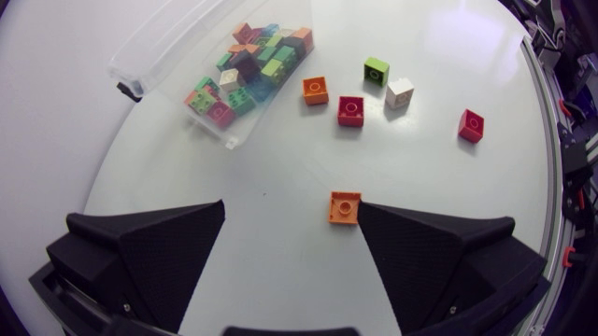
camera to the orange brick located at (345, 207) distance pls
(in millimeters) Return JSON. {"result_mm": 207}
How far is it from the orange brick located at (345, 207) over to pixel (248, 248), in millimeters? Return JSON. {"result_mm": 122}
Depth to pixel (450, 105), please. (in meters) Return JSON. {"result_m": 0.230}
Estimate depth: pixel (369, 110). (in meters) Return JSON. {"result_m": 0.260}
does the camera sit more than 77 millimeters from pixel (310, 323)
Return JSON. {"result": true}
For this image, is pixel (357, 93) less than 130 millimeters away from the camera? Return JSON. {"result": false}
